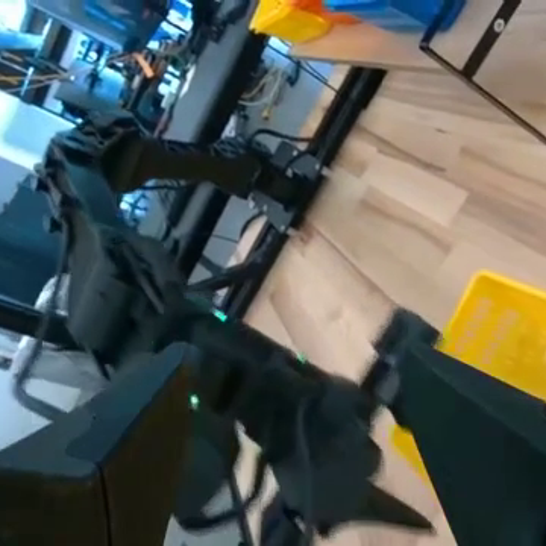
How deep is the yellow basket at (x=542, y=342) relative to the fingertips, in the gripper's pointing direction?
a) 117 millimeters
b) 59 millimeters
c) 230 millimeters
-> c
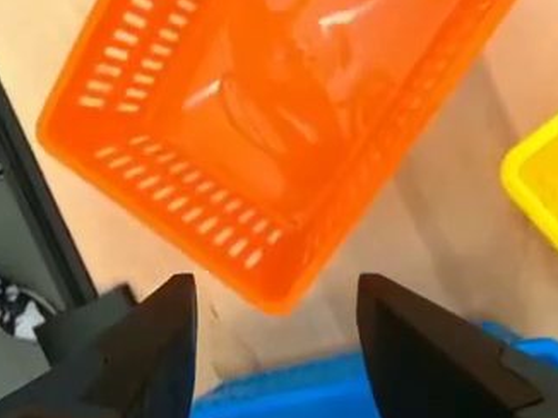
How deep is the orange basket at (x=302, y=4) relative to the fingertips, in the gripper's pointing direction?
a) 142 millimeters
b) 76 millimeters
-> a
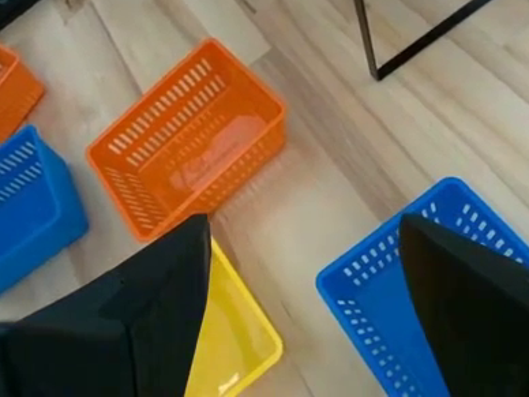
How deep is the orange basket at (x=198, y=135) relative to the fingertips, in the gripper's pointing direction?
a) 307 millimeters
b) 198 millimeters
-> a
